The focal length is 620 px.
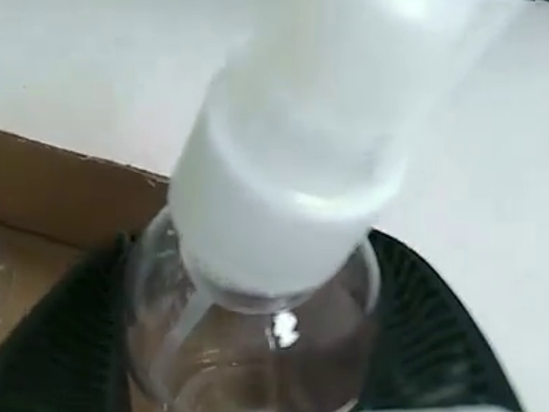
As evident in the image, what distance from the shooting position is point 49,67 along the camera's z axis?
7.75 inches

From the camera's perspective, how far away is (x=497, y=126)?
204 millimetres

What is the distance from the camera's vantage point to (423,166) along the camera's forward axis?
196 mm

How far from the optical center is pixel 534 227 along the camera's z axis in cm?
19.1

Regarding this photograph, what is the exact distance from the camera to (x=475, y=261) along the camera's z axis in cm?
18.5

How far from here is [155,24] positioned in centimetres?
20.8

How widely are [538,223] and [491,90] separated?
48mm

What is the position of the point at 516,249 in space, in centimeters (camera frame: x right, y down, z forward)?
(7.1, 1.3, 18.8)

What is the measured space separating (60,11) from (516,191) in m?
0.160

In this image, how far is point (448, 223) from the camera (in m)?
0.189

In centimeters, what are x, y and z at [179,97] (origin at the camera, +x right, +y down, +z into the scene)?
(-3.1, -3.5, 19.8)

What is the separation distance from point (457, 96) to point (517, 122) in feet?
0.069

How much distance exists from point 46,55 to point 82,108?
2.4cm

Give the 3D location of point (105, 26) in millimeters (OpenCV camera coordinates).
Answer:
(-57, -60, 205)

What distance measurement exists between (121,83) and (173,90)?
0.056 ft

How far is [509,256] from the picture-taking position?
187mm

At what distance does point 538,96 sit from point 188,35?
120mm

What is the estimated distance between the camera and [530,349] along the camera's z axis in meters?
0.176
